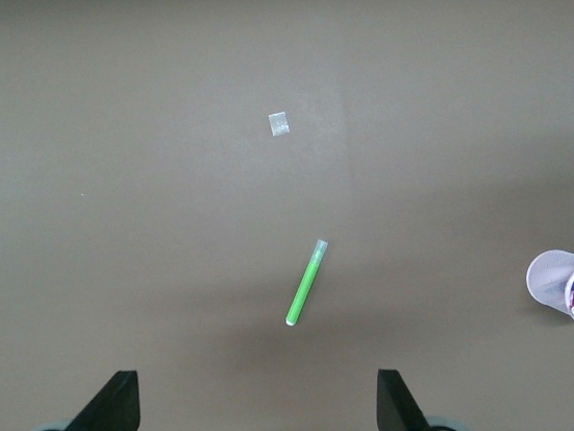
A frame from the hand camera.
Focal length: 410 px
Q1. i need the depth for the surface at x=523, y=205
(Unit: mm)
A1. It's 570 mm away.

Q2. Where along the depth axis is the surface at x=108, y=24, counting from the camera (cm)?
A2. It's roughly 56.7 cm from the lens.

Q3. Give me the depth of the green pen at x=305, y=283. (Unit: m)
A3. About 0.575 m.

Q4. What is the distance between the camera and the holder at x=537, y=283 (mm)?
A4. Somewhere near 554 mm.

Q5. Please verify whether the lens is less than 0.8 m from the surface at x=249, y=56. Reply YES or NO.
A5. YES

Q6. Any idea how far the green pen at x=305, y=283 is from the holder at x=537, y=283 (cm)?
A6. approx 32.0 cm

